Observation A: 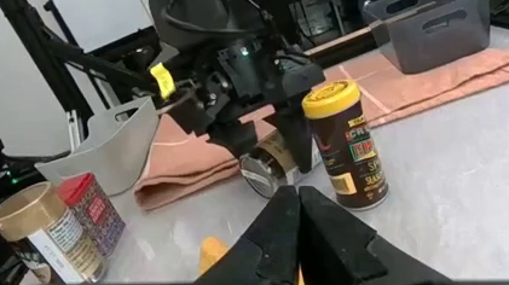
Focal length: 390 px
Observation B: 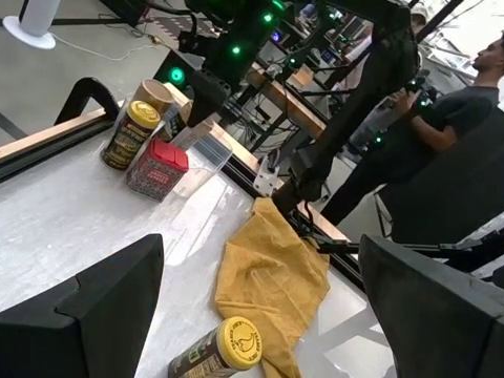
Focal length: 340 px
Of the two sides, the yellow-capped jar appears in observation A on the right.
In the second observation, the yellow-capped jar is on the left.
